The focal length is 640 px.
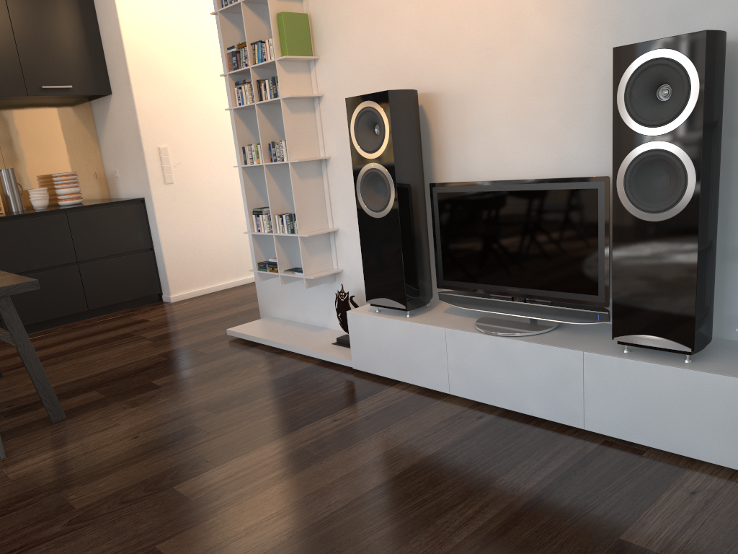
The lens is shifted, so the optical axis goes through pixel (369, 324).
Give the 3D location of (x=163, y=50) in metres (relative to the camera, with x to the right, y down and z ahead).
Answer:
(-1.65, -2.21, 5.12)

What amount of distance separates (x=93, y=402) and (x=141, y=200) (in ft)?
8.42

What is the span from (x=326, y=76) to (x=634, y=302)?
6.85ft

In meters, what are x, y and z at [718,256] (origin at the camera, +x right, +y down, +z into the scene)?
(1.21, -0.24, 2.21)

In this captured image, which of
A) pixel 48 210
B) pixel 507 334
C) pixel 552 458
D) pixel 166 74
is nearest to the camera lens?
pixel 552 458

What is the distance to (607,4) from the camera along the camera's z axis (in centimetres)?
226

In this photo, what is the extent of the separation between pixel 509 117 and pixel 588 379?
1.14m

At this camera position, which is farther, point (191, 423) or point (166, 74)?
point (166, 74)

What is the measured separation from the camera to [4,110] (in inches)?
202

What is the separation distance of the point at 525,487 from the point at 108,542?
134cm

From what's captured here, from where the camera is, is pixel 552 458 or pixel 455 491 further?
pixel 552 458

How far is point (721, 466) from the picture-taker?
6.81 ft

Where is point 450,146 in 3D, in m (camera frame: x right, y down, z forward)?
(0.37, -0.82, 2.92)

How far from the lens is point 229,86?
3652 millimetres

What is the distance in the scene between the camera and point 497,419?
8.47 ft

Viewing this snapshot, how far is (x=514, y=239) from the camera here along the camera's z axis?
2571 millimetres

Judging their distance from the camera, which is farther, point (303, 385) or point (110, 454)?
point (303, 385)

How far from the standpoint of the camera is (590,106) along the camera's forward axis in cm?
240

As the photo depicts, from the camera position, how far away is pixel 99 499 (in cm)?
227

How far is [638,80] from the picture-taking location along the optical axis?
1.95 meters

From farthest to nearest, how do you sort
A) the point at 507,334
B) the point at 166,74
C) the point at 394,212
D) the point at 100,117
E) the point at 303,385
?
1. the point at 100,117
2. the point at 166,74
3. the point at 303,385
4. the point at 394,212
5. the point at 507,334

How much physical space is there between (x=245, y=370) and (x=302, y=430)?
3.09ft

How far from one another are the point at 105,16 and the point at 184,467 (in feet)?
13.5
